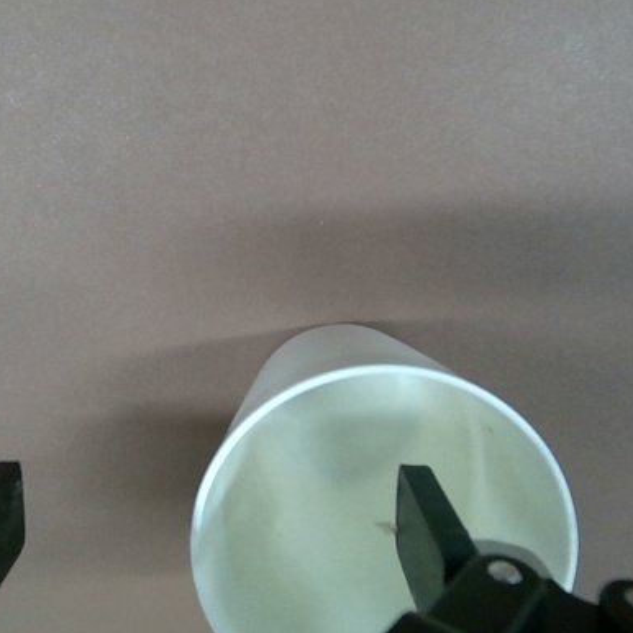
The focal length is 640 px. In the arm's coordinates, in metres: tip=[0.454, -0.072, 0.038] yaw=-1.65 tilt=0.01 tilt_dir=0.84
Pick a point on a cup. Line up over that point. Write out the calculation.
Cup: at (294, 555)
Where the gripper would land: (209, 500)
Offset right in the picture ≈ 0.022 m
Offset up in the picture ≈ -0.018 m
Picture right, in the arm's axes = (cos(yaw), sin(yaw)) = (cos(-1.65), sin(-1.65)) = (-0.079, -0.997)
Picture up, in the arm's axes = (-sin(yaw), cos(yaw)) = (0.997, -0.079)
Move = offset right × picture right + offset up × picture up = 0.022 × (-0.079, -0.997) + (-0.018) × (0.997, -0.079) = (-0.020, -0.021) m
Goal = tip + move = (0.454, -0.072) + (-0.020, -0.021) = (0.434, -0.093) m
Length of the move = √((-0.020)² + (-0.021)²) = 0.029 m
Lined up before the move (within 0.02 m)? 0.029 ≥ 0.02, so no
